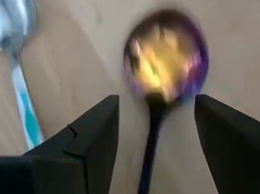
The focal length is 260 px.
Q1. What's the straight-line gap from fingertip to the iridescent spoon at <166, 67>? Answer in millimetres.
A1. 20 millimetres.

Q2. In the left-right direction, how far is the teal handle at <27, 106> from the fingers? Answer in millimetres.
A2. Left 60 millimetres.

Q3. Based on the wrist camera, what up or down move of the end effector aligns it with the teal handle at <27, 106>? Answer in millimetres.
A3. Down 7 millimetres.

